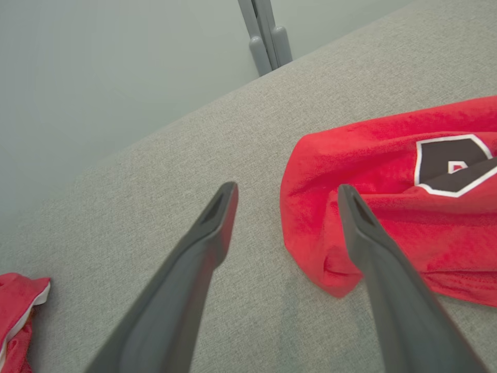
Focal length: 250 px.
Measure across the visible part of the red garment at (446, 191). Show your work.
Real size ≈ 13.3 cm
Edges: (446, 105), (446, 294)
Apparent size = 294 − 105 = 189 px
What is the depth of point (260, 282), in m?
0.217
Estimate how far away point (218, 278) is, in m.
0.226
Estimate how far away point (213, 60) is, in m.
0.663
